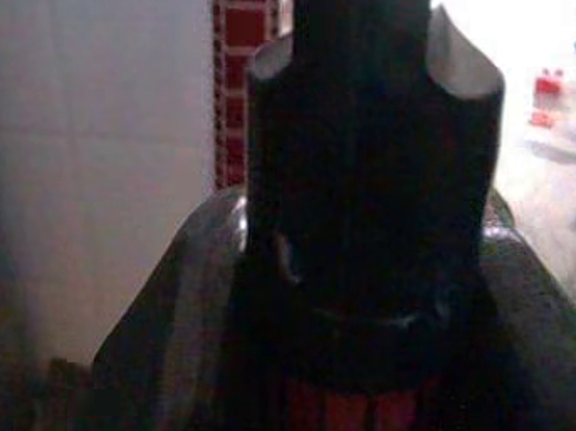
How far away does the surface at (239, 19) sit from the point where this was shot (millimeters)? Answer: Around 704 mm.
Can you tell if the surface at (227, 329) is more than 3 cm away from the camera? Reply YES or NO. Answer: YES
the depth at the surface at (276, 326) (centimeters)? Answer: 6.6 cm or so.
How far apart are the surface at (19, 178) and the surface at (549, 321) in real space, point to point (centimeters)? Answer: About 87.0 cm, straight-line.
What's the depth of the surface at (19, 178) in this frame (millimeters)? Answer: 854 mm.
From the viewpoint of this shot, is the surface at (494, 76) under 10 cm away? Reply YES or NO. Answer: YES
